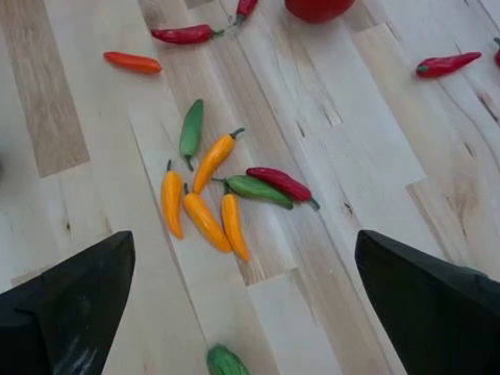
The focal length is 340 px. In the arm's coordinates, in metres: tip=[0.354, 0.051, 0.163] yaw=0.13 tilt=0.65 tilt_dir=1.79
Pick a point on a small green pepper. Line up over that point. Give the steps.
Small green pepper: at (221, 358)
Spot straight below the gripper: (241, 272)
Gap right in the image ~ -0.016 m
Gap up in the image ~ -0.061 m
Image right, in the arm's axes = (cos(yaw), sin(yaw)) = (cos(0.13), sin(0.13)) = (0.992, 0.130)
Image up, in the arm's axes = (-sin(yaw), cos(yaw)) = (-0.130, 0.992)
Move = gap right * image right + gap up * image up = -0.016 * (0.992, 0.130) + (-0.061) * (-0.130, 0.992) = (-0.008, -0.063) m
New position = tip + move = (0.354, 0.051) + (-0.008, -0.063) = (0.346, -0.012) m
Distance to move = sqrt((-0.008)**2 + (-0.063)**2) = 0.064 m
Lined up before moving (within 0.02 m)? 0.064 >= 0.02, so no
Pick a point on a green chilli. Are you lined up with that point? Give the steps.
Green chilli: at (191, 134)
Spot straight below the gripper: (241, 272)
Gap right in the image ~ -0.040 m
Gap up in the image ~ 0.111 m
Image right, in the arm's axes = (cos(yaw), sin(yaw)) = (cos(0.13), sin(0.13)) = (0.992, 0.130)
Image up, in the arm's axes = (-sin(yaw), cos(yaw)) = (-0.130, 0.992)
Move = gap right * image right + gap up * image up = -0.040 * (0.992, 0.130) + 0.111 * (-0.130, 0.992) = (-0.054, 0.105) m
New position = tip + move = (0.354, 0.051) + (-0.054, 0.105) = (0.300, 0.156) m
Distance to move = sqrt((-0.054)**2 + 0.105**2) = 0.118 m
Lined up (within 0.02 m)? 0.118 >= 0.02, so no
